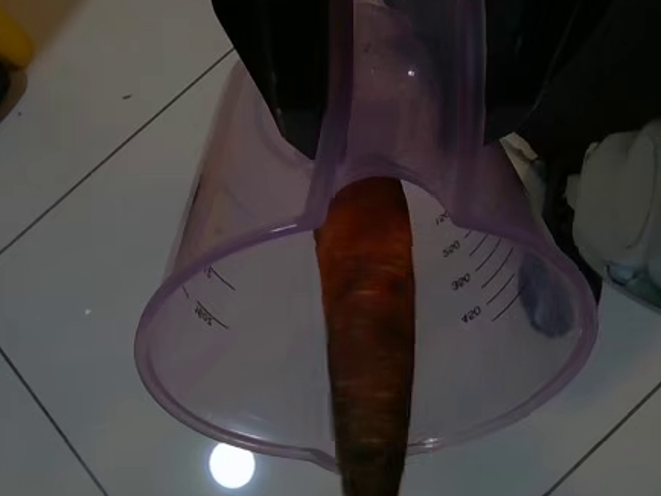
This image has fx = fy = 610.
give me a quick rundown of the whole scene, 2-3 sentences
A long orange-brown item that looks like a carrot is in front of a translucent purple container with printed markings, with dark gripper fingers at the top. The floor is pale tile with dark grout lines and a bright light reflection. There's a pale, lumpy object at the right edge and a bit of something yellow at the upper left.
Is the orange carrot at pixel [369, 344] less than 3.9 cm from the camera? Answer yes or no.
No
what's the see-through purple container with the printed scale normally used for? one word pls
Measuring
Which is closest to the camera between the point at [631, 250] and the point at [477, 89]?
The point at [477, 89]
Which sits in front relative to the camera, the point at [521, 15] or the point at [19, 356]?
The point at [521, 15]
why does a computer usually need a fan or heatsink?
They carry heat away from parts like the processor so it doesn't overheat.
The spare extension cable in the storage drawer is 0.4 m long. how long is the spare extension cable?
0.4 m
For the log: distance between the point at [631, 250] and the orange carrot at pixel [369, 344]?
30.6 cm
